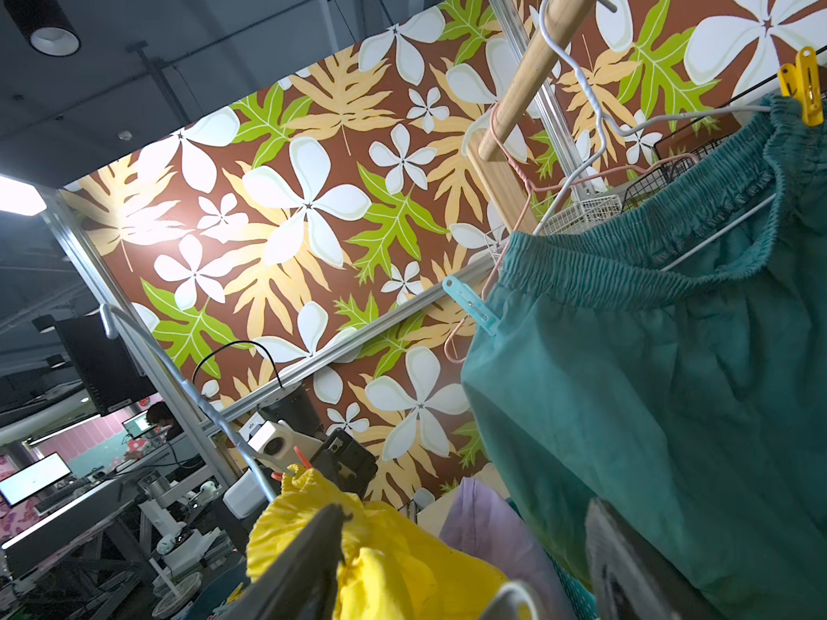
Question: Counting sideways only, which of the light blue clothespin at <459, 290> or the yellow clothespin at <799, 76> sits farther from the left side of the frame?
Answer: The yellow clothespin.

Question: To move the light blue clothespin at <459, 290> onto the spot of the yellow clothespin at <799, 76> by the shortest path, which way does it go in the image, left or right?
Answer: Right.

